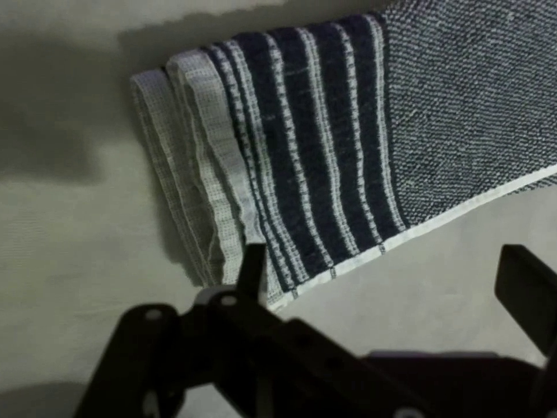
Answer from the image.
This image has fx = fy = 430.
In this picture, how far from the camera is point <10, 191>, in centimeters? 20.7cm
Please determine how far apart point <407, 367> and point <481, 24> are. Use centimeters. 23.0cm
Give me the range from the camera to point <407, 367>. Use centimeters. 9.2cm
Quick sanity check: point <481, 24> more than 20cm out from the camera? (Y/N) Y
